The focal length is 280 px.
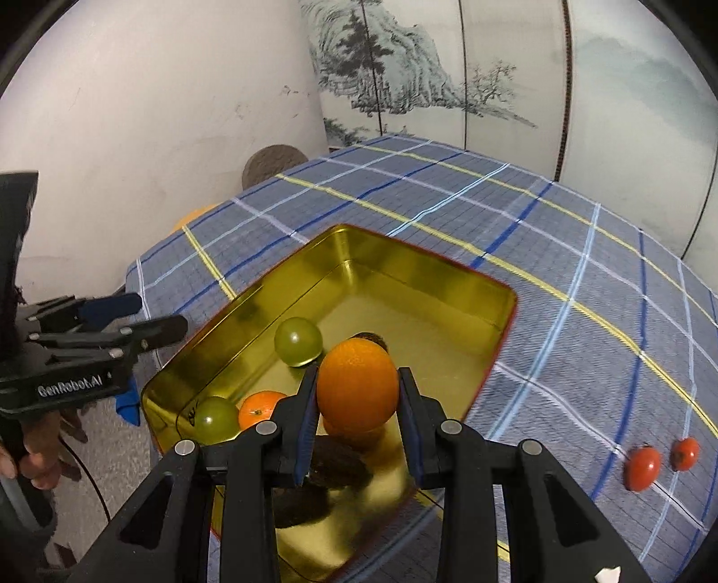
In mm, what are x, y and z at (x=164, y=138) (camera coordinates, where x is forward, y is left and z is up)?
(1008, 1025, 886)

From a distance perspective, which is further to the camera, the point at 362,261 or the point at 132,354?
the point at 362,261

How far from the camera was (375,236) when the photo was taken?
23.5 cm

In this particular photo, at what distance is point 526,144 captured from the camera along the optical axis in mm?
663

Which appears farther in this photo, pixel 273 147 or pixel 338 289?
pixel 273 147

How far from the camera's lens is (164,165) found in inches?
42.96

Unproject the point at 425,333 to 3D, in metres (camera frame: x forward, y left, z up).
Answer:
(0.215, -0.056, -0.024)

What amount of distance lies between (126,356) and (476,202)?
0.416 metres

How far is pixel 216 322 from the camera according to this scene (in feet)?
0.622

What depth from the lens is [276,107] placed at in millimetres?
1311

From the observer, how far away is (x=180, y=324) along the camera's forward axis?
146mm

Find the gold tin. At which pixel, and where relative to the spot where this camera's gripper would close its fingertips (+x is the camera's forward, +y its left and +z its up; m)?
[449,278], offset (0.082, -0.073, 0.057)

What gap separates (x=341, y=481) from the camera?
127mm

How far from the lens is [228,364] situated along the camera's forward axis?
215 mm

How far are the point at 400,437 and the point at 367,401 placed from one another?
91 mm

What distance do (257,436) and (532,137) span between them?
0.989m

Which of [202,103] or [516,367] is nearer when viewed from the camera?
[516,367]

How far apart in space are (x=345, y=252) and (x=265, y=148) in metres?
1.519
